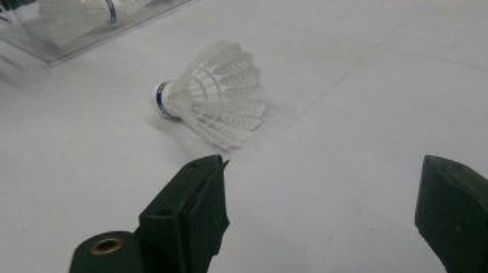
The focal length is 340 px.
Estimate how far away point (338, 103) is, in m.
0.242
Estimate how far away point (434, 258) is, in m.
0.151
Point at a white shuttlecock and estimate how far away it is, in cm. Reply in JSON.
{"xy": [188, 96], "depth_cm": 20.1}
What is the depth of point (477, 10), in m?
0.331
